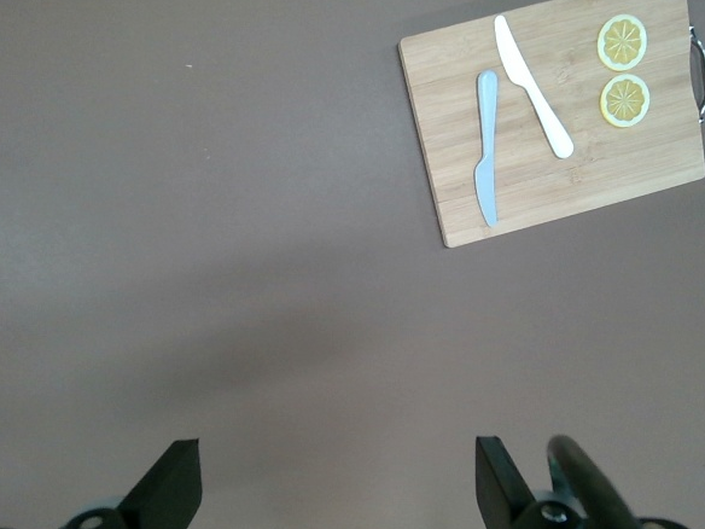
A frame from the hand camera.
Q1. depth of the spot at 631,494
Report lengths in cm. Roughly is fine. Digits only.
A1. 63

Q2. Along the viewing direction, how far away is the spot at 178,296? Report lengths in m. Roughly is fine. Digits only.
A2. 0.56

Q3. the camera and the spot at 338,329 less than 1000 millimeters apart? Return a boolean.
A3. true

